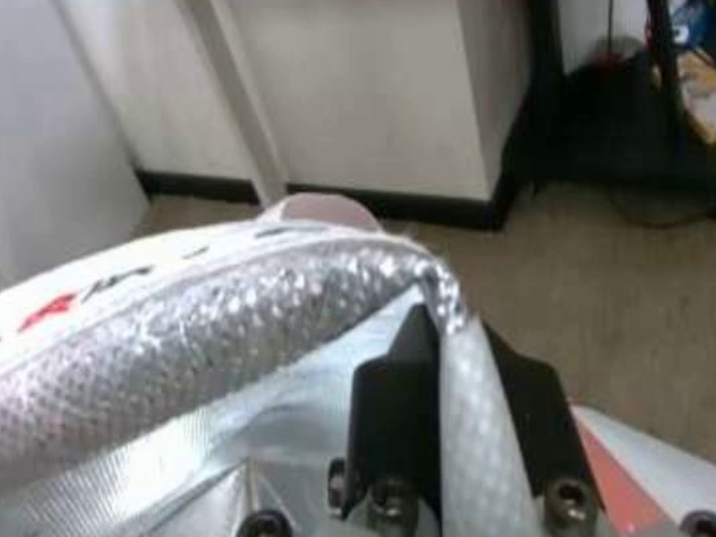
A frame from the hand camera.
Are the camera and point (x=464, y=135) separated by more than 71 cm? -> yes
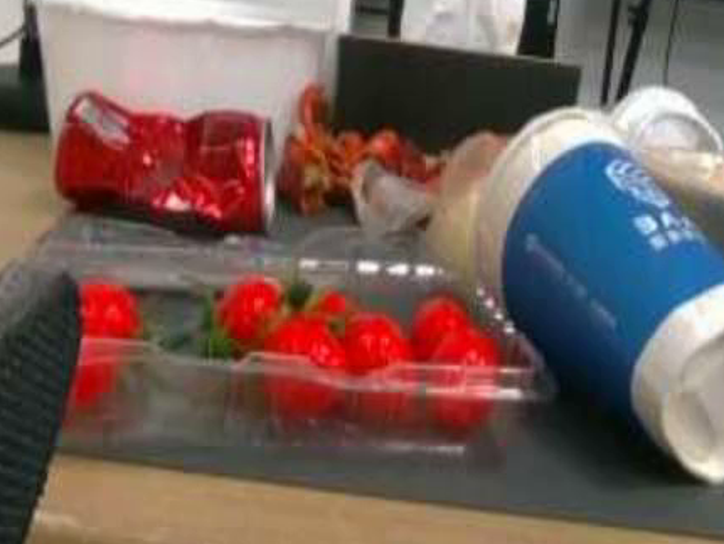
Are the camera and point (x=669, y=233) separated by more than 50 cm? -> no
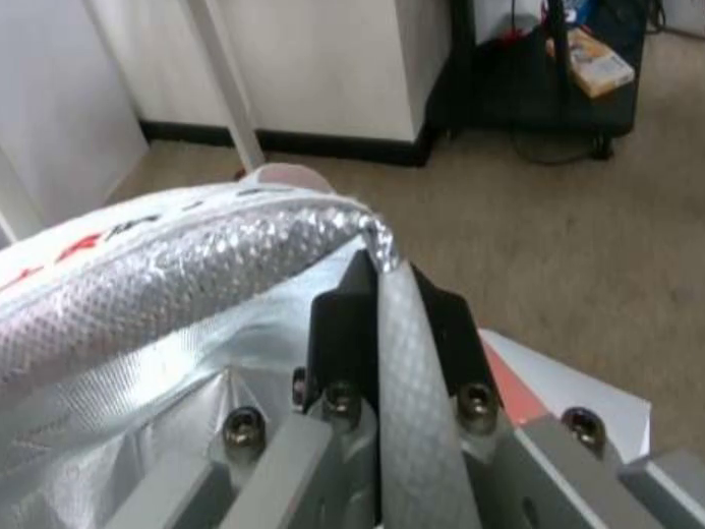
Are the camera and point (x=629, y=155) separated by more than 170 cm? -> no
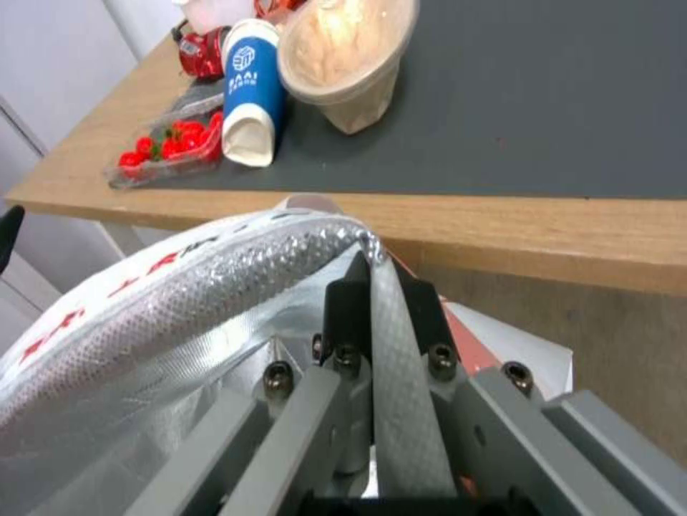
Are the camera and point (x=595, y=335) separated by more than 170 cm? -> no
